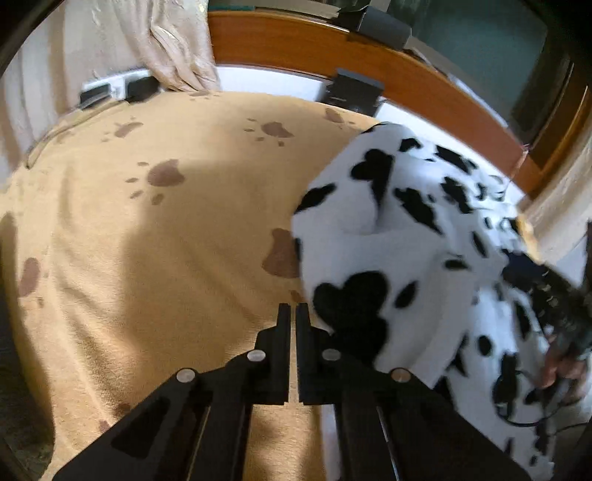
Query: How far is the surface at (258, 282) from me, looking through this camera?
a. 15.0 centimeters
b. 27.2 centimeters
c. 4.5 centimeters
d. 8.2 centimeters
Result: a
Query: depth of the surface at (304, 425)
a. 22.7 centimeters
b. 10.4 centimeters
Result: b
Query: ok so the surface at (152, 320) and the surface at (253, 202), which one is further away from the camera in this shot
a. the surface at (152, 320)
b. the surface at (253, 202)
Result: b
